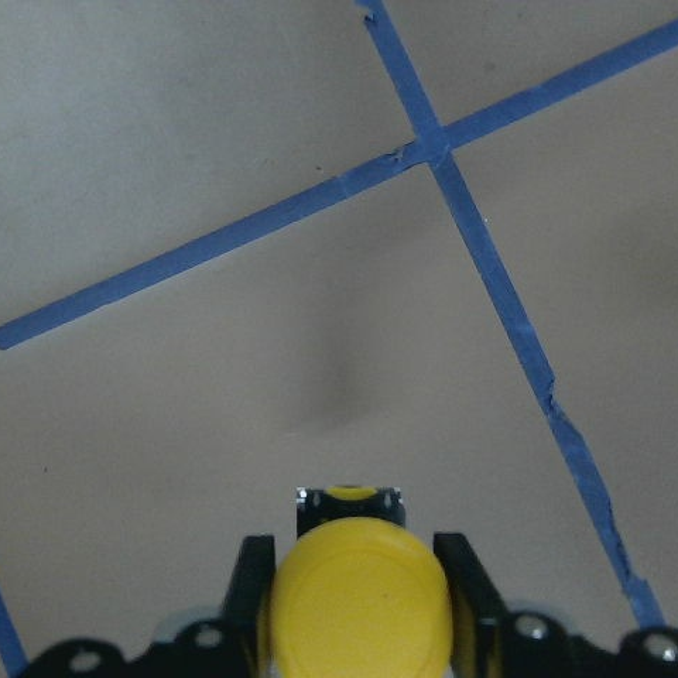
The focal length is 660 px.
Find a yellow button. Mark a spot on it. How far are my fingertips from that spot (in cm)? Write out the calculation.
Where the fingertips would meet: at (352, 575), depth ~ 16.0 cm
Yellow button: at (362, 603), depth ~ 13.9 cm
Ahead = object depth - fingertip depth = 13.9 - 16.0 = -2.1 cm
Right of the fingertips ~ 0.1 cm
Down from the fingertips ~ -0.1 cm
Total distance = sqrt(ahead**2 + right**2 + down**2) = sqrt((-2.1)**2 + 0.1**2 + (-0.1)**2) = 2.1 cm
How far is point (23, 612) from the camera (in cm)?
26.9
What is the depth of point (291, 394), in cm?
26.5
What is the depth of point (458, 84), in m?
0.264
